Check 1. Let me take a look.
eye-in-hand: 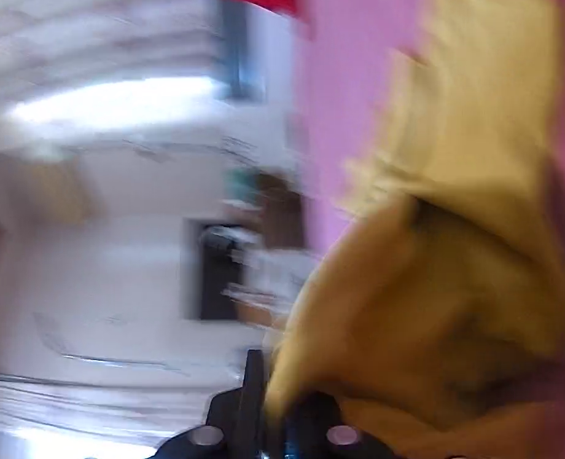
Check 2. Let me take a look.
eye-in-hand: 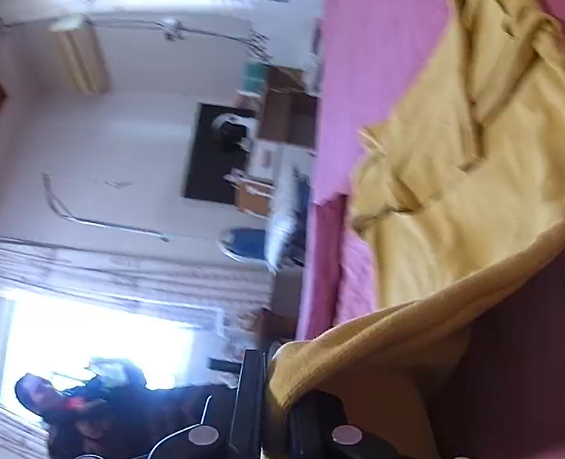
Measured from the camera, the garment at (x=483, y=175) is 26 cm away.
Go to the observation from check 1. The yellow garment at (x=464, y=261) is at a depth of 11 cm.
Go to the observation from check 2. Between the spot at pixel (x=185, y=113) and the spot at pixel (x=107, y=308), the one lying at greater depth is the spot at pixel (x=185, y=113).
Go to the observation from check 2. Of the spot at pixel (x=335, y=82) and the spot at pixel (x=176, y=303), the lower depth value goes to the spot at pixel (x=335, y=82).
